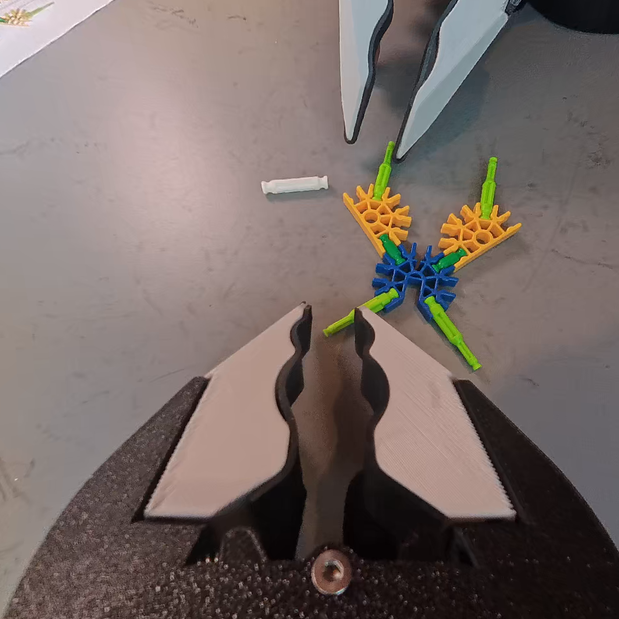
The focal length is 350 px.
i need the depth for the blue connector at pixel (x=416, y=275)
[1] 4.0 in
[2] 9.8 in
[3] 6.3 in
3
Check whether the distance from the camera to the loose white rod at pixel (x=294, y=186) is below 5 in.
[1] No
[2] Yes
1
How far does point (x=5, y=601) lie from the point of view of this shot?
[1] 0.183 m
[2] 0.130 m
2
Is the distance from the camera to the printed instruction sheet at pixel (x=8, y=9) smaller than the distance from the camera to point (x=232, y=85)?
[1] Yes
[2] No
2
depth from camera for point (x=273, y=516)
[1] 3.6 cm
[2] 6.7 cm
2
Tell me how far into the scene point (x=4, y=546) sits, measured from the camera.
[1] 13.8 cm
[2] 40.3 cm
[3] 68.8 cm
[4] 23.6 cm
1
